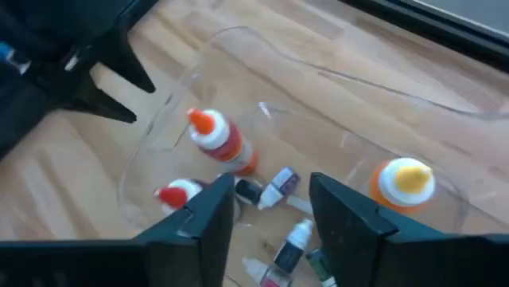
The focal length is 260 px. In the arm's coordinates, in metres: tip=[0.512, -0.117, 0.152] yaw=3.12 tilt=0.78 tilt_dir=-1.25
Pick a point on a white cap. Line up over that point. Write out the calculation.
White cap: at (299, 236)
Spot straight below the gripper: (315, 218)
Error right in the picture ≈ -0.014 m
Error up in the picture ≈ -0.016 m
Picture right, in the arm's axes = (cos(yaw), sin(yaw)) = (cos(3.12), sin(3.12)) = (-1.000, 0.022)
Picture up, in the arm's axes = (-sin(yaw), cos(yaw)) = (-0.022, -1.000)
Move = error right × picture right + error up × picture up = -0.014 × (-1.000, 0.022) + (-0.016) × (-0.022, -1.000) = (0.014, 0.016) m
Target = tip + move = (0.512, -0.117) + (0.014, 0.016) = (0.526, -0.101) m
Length of the move = √(0.014² + 0.016²) = 0.021 m
Lined up before the move (within 0.02 m)? 0.021 ≥ 0.02, so no
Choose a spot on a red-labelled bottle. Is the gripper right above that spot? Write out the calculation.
Red-labelled bottle: at (216, 135)
Spot straight below the gripper: (315, 218)
Error right in the picture ≈ -0.057 m
Error up in the picture ≈ 0.052 m
Picture right, in the arm's axes = (cos(yaw), sin(yaw)) = (cos(3.12), sin(3.12)) = (-1.000, 0.022)
Picture up, in the arm's axes = (-sin(yaw), cos(yaw)) = (-0.022, -1.000)
Move = error right × picture right + error up × picture up = -0.057 × (-1.000, 0.022) + 0.052 × (-0.022, -1.000) = (0.056, -0.053) m
Target = tip + move = (0.512, -0.117) + (0.056, -0.053) = (0.568, -0.170) m
Length of the move = √(0.056² + (-0.053)²) = 0.077 m
Lined up (within 0.02 m)? 0.077 ≥ 0.02, so no
